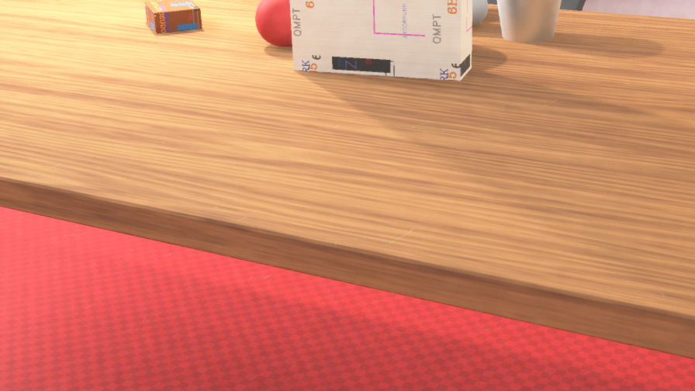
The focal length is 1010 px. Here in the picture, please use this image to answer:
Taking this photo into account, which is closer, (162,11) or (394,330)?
(162,11)

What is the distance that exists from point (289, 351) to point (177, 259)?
0.474 metres

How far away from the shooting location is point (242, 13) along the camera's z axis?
1.457 m

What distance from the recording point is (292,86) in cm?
110.6

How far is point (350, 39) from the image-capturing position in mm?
1127

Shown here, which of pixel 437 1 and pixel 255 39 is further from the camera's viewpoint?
pixel 255 39

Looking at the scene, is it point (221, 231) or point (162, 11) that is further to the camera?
point (162, 11)

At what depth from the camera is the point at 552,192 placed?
2.646ft

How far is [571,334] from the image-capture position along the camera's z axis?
1.842m

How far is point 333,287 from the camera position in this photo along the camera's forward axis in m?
2.044

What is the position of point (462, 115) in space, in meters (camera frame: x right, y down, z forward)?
(0.113, -0.078, 0.991)

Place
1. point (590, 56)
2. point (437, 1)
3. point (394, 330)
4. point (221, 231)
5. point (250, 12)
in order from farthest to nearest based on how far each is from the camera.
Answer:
point (394, 330), point (250, 12), point (590, 56), point (437, 1), point (221, 231)

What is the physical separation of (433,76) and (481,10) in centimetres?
23.7

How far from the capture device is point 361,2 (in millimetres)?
1106

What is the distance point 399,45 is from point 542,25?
225mm

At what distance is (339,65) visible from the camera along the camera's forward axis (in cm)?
114.3

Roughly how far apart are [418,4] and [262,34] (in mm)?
246

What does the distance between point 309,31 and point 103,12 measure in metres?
0.484

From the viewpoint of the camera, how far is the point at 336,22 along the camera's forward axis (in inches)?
44.29

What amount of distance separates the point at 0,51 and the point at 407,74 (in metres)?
0.545

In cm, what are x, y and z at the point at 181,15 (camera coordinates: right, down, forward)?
(-22.3, -24.2, 136.0)

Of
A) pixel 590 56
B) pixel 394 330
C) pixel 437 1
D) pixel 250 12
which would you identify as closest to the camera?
pixel 437 1

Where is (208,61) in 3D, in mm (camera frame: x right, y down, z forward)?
(-168, -161, 1215)
